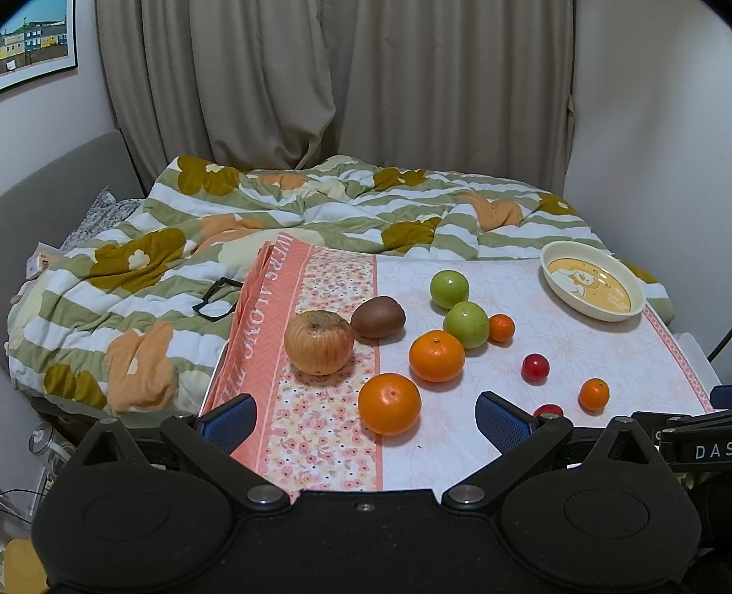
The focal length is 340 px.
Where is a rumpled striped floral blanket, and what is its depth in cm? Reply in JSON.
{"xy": [229, 229], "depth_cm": 94.9}
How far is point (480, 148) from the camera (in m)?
1.44
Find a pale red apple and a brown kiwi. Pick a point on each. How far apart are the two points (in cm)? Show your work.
Pale red apple: pixel (319, 342), depth ≈ 33.2 cm
Brown kiwi: pixel (379, 316), depth ≈ 39.5 cm
Difference in the image plane ≈ 6.5 cm
Depth difference = 39.5 - 33.2 = 6.3 cm
Distance = sqrt(difference in the image plane^2 + depth difference^2) = sqrt(6.5^2 + 6.3^2) = 9.1 cm
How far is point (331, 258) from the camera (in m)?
0.56
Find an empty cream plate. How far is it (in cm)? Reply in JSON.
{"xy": [593, 287], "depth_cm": 48.5}
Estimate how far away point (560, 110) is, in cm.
116.4
